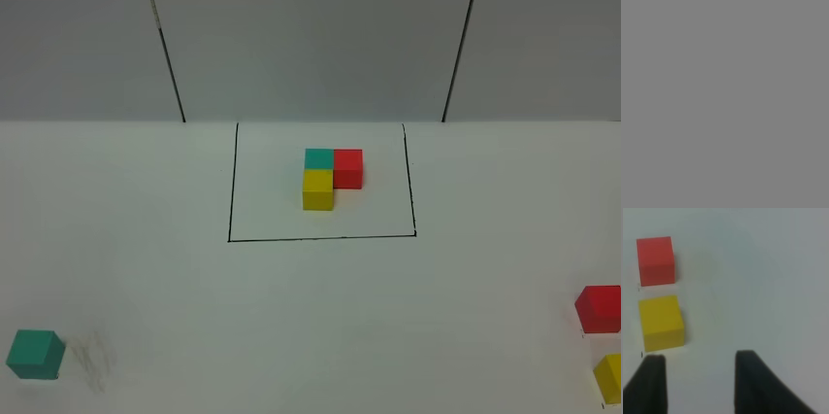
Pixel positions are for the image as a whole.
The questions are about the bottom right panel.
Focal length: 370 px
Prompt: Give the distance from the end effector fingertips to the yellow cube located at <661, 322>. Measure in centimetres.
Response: Roughly 25.0 centimetres.

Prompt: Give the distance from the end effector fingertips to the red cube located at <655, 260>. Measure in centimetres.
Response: Roughly 30.1 centimetres.

